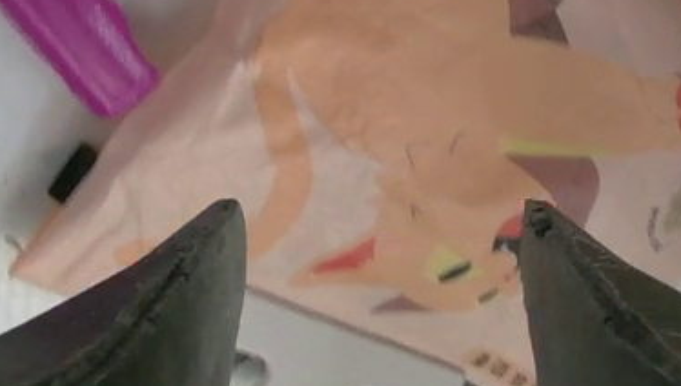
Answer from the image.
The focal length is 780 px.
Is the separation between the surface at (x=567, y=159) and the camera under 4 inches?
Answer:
No.
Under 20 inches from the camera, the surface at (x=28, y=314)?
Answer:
Yes.
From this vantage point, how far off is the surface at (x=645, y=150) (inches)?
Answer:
10.8
